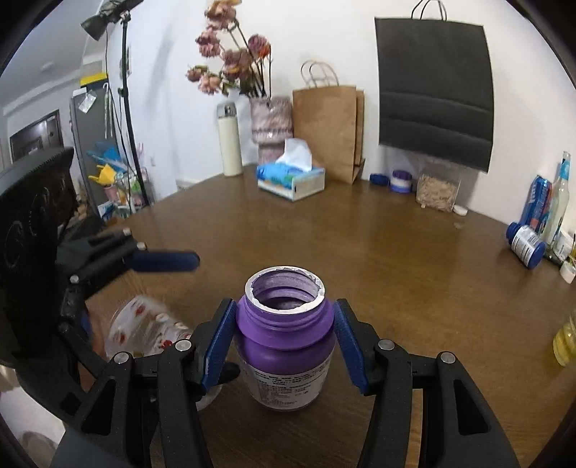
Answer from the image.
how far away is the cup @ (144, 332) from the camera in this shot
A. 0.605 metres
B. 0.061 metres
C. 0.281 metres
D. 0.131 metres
D
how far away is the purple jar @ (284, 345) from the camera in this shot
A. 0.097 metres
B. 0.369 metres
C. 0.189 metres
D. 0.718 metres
A
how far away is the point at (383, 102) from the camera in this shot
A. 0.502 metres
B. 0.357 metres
B
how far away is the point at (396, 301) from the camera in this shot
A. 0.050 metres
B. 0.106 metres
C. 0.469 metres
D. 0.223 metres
D
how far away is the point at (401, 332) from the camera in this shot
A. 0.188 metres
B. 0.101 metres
A
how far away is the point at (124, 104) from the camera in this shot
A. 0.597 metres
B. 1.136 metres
A
